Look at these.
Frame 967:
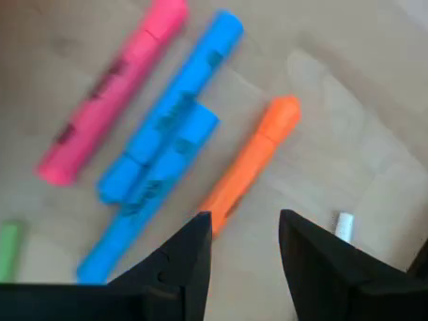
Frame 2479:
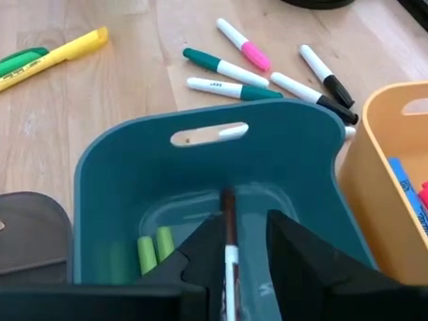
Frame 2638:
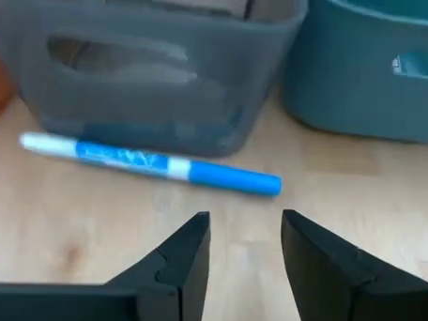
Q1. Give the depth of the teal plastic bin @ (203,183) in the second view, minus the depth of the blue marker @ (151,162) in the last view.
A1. 5.2cm

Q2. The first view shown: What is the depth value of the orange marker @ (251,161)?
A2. 17.9cm

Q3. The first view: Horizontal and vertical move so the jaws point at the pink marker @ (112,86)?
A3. 6.5cm left, 4.1cm up

